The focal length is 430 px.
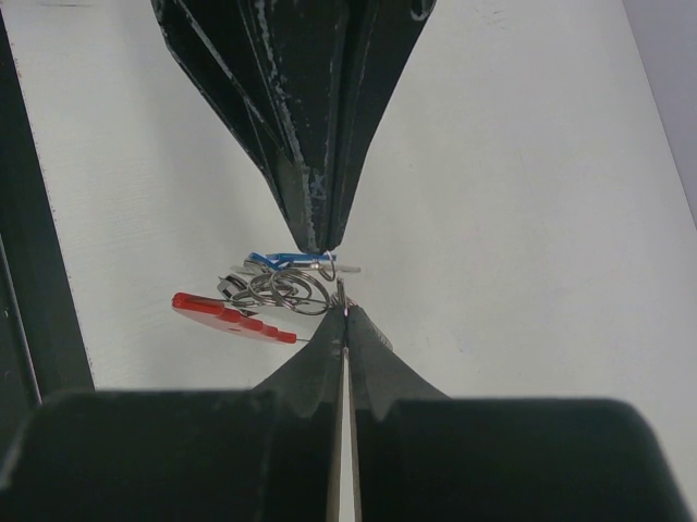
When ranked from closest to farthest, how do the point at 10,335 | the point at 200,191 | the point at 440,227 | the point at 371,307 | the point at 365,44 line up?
the point at 365,44 < the point at 10,335 < the point at 200,191 < the point at 371,307 < the point at 440,227

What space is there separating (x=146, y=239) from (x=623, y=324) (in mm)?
502

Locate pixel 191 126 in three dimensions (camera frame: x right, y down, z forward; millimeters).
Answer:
(-129, -114, 343)

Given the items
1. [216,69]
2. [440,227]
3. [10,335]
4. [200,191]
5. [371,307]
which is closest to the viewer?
[216,69]

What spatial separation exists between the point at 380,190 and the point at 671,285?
401 millimetres

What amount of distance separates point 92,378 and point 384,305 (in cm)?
23.3

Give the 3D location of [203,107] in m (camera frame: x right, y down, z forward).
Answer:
(-0.121, -0.132, 0.349)

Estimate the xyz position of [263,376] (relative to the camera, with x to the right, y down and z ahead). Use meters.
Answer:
(-0.069, 0.087, 0.335)

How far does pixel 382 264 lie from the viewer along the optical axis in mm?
386

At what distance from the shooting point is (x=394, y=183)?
0.40 metres

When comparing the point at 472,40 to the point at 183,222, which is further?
the point at 472,40

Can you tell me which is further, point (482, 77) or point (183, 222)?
point (482, 77)

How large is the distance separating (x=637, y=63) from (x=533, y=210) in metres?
0.30

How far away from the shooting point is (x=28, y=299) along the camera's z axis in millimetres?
289

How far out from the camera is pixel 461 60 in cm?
45.4

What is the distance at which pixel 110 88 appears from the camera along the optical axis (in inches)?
12.84

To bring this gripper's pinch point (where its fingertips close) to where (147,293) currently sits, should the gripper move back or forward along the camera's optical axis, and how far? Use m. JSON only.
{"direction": "forward", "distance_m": 0.165}

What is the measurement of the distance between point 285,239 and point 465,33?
31.3 cm

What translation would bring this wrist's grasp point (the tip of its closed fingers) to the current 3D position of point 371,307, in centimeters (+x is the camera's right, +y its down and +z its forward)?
(2.1, 1.8, 22.7)

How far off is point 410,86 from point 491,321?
0.25 m

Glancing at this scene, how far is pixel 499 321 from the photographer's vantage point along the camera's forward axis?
1.383 ft

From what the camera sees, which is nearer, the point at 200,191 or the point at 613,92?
the point at 200,191

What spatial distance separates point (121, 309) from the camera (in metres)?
0.31

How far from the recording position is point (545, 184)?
1.541 feet

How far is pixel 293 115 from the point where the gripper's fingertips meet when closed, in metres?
0.07

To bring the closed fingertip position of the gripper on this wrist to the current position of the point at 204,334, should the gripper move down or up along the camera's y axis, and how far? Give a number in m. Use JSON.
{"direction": "down", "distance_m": 0.034}

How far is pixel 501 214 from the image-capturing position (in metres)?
0.44
